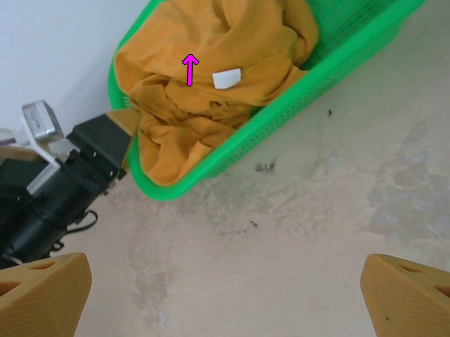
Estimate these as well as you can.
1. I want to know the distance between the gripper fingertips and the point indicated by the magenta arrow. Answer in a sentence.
Measured at the fingertips, my distance to the point indicated by the magenta arrow is 27 cm.
